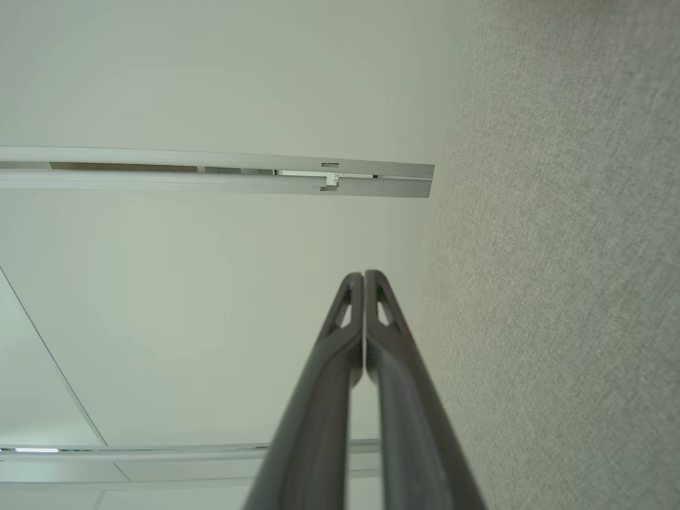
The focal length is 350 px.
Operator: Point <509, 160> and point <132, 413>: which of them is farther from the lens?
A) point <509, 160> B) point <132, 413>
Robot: B
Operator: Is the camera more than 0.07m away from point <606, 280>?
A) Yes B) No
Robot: A
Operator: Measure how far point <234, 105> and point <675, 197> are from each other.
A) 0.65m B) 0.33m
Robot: A
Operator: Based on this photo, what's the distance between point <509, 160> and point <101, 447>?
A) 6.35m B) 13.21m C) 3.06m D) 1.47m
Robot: D
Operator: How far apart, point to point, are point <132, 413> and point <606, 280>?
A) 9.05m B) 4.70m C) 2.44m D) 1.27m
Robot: D
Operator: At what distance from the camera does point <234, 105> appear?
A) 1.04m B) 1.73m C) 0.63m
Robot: C
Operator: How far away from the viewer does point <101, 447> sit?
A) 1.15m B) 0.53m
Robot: A
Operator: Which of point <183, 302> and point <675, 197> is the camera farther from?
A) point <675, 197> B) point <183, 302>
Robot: B
